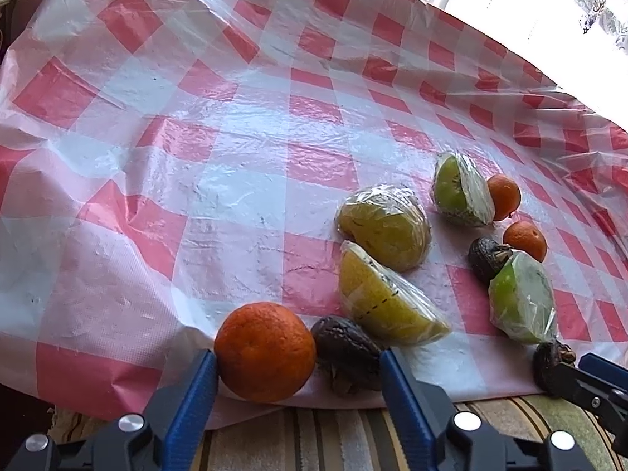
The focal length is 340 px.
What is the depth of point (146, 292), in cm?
12.3
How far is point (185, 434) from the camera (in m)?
0.078
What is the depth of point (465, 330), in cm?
19.2
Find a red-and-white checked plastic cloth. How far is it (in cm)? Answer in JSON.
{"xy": [170, 144], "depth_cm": 22.7}
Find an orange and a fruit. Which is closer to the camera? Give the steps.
Orange: pixel (263, 345), depth ~ 11.6 cm
Fruit: pixel (380, 300), depth ~ 13.6 cm
Comparison: 11.6 < 13.6
Closer to the camera: orange
